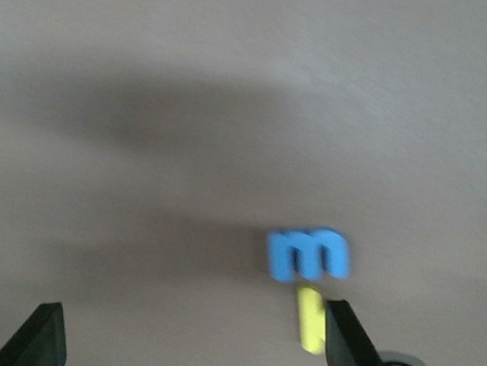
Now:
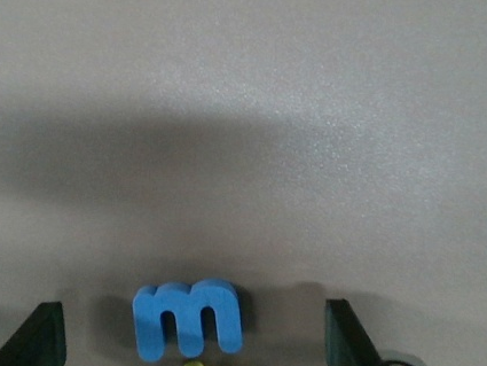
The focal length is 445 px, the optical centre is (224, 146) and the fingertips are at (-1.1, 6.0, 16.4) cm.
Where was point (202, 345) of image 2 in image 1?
[319, 272]
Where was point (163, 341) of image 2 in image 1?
[291, 268]
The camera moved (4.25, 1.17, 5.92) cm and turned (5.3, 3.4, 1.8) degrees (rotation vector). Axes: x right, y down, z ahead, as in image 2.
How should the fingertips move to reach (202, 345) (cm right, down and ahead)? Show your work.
Same point in image 1: (319, 272)
Lens distortion: small
Corrected for the turn = (319, 272) rotated by (-5.3, -3.4, -1.8) degrees = (299, 313)
Disparity in x = 299 - 202 = 97 px
Pixels from centre = 299 - 224 = 75 px
Depth = (focal length * move right - pixels from centre * move ahead) / disparity = (445 * 4.25 - 75 * 5.92) / 97 = (1891.25 - 444) / 97 = 1447.25 / 97 = 14.9 cm
Right of the camera = (x - centre x) * depth / focal length = (202 - 224) * 14.9 / 445 = -0.7 cm
Down from the camera = (y - centre y) * depth / focal length = (345 - 146) * 14.9 / 445 = 6.7 cm
From the fingertips = (right, down, depth) - fingertips = (-0.7, 6.7, 14.9) - (-1.1, 6.0, 16.4) = (0.4, 0.7, -1.5) cm
If I closed now, would that point be between the fingertips? yes
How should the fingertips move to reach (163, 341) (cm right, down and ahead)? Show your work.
Same point in image 1: (291, 268)
Lens distortion: small
Corrected for the turn = (291, 268) rotated by (-5.3, -3.4, -1.8) degrees = (270, 311)
Disparity in x = 270 - 163 = 107 px
Pixels from centre = 270 - 224 = 46 px
Depth = (focal length * move right - pixels from centre * move ahead) / disparity = (445 * 4.25 - 46 * 5.92) / 107 = (1891.25 - 272.32) / 107 = 1618.93 / 107 = 15.1 cm
Right of the camera = (x - centre x) * depth / focal length = (163 - 224) * 15.1 / 445 = -2.1 cm
Down from the camera = (y - centre y) * depth / focal length = (341 - 146) * 15.1 / 445 = 6.6 cm
From the fingertips = (right, down, depth) - fingertips = (-2.1, 6.6, 15.1) - (-1.1, 6.0, 16.4) = (-1.0, 0.6, -1.3) cm
If I closed now, would that point be between the fingertips? yes
